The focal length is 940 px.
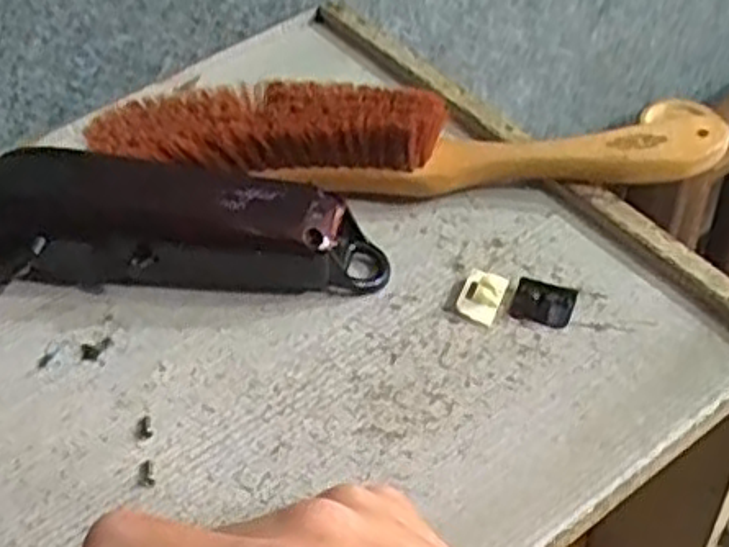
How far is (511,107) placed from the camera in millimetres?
736

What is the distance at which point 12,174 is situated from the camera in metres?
0.368

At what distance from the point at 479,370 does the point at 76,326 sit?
16.1 centimetres

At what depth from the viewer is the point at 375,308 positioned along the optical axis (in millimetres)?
369

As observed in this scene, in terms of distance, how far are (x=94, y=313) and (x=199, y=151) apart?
78 millimetres

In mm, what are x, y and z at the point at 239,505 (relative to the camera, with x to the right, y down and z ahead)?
(-42, 79, 321)

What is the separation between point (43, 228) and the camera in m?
0.363

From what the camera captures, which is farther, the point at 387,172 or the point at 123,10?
the point at 123,10

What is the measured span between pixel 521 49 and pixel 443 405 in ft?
1.391

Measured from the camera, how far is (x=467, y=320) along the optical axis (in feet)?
1.179

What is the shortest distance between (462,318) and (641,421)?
77 mm

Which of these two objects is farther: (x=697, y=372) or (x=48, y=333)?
(x=48, y=333)

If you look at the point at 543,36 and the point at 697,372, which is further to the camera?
the point at 543,36

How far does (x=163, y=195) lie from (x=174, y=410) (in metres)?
0.082

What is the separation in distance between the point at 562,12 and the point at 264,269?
43.0cm

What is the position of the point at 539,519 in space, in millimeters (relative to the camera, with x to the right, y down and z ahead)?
(57, 81, 305)

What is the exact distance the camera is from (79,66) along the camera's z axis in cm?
48.7

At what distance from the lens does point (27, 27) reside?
1.506 feet

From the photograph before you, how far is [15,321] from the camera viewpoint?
381 mm

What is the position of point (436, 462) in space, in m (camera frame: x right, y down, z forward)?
(0.025, 0.065, 0.323)

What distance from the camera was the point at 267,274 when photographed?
364 mm

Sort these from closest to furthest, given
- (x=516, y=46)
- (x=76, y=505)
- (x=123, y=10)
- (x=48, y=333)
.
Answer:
(x=76, y=505)
(x=48, y=333)
(x=123, y=10)
(x=516, y=46)

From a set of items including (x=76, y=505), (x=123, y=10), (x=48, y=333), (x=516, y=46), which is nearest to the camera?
(x=76, y=505)
